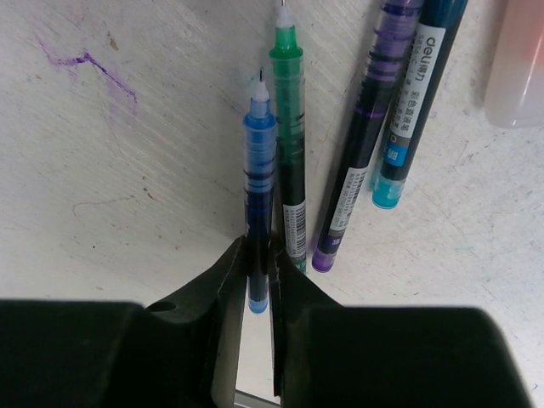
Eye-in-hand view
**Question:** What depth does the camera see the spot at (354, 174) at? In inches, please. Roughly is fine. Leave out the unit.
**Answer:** 4

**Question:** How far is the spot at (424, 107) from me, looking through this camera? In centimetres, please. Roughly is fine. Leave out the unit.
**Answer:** 9

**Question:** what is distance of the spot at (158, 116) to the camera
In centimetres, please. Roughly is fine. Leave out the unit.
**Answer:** 11

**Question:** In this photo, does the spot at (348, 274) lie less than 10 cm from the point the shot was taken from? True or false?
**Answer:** False.

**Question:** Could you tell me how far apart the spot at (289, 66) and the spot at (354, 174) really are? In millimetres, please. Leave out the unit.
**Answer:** 40

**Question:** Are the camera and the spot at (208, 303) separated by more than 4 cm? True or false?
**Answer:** True.

